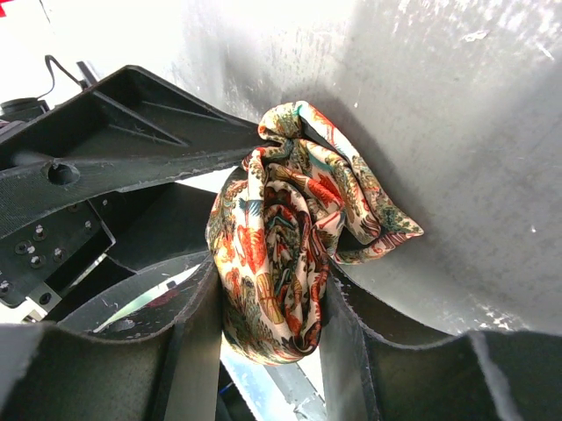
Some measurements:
* **jaw tip to the fabric at <284, 208> distance:** 37 mm
